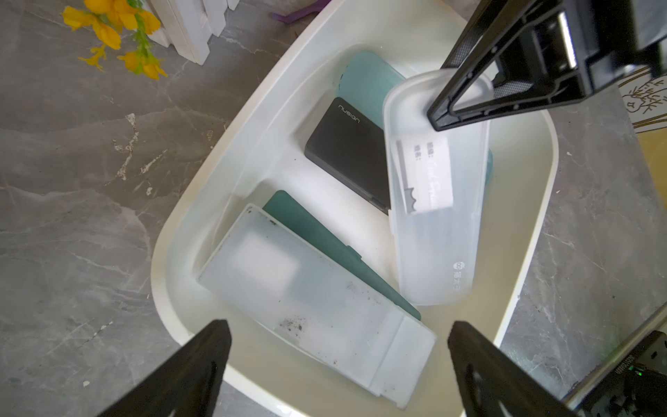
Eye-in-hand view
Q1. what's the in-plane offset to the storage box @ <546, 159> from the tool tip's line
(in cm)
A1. Right by 23.0 cm, up by 1.3 cm

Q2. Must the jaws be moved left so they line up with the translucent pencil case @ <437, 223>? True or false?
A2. False

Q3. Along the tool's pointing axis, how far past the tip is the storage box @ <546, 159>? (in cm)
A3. 18.3 cm

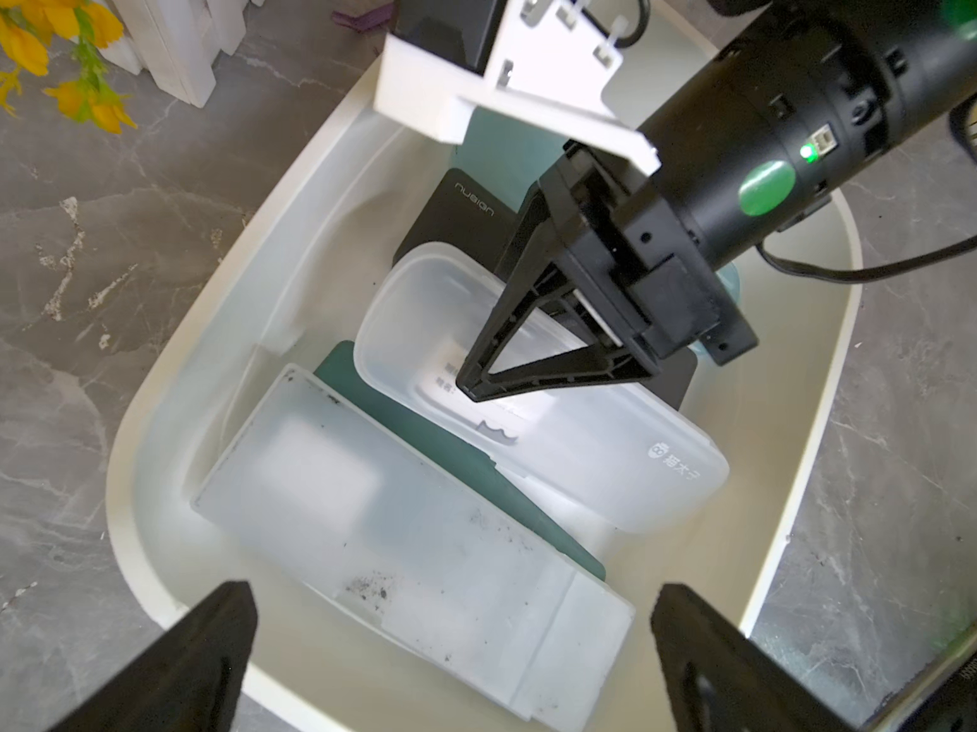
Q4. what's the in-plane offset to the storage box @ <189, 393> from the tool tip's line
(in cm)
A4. Left by 10.2 cm, up by 0.3 cm

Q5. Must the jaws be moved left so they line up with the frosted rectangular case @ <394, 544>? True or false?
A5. True

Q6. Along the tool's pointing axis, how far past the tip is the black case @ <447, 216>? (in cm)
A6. 19.2 cm

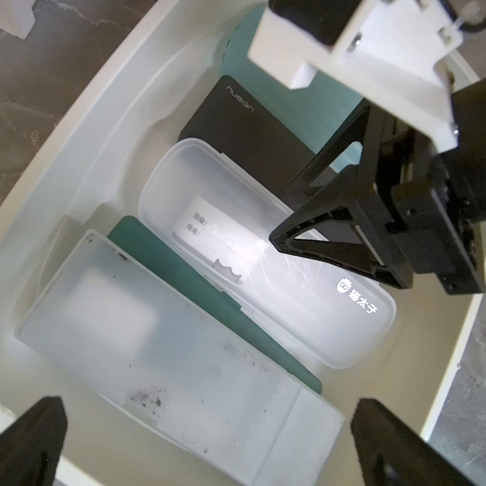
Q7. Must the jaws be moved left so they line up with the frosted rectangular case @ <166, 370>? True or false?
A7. True

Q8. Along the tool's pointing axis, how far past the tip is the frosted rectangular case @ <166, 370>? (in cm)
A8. 7.1 cm

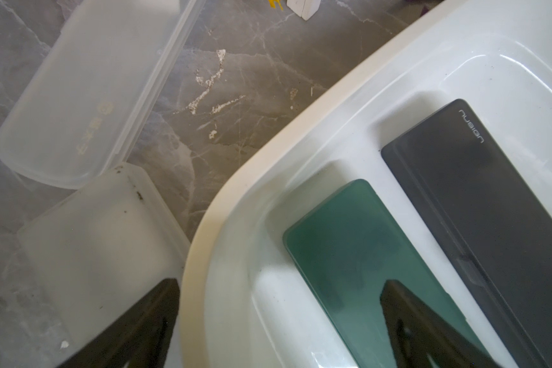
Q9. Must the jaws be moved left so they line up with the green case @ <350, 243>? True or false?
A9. False

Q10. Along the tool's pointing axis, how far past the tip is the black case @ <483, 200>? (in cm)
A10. 6.5 cm

